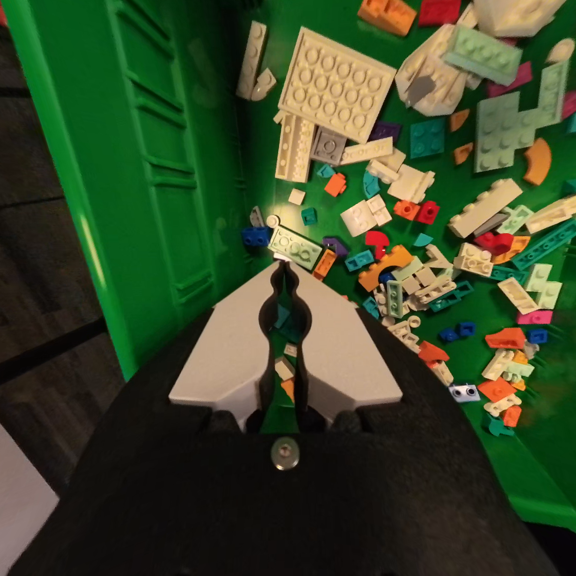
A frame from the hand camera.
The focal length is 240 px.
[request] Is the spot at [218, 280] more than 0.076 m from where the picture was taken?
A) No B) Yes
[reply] B) Yes
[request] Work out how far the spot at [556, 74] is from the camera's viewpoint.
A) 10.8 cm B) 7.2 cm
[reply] A) 10.8 cm
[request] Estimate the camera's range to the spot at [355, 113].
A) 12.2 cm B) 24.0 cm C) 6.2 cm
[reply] A) 12.2 cm
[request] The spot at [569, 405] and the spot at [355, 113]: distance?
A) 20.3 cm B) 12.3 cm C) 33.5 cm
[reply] A) 20.3 cm
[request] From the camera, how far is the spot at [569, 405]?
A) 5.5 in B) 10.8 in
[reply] A) 5.5 in
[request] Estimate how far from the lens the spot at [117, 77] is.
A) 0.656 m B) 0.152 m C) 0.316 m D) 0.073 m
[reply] D) 0.073 m
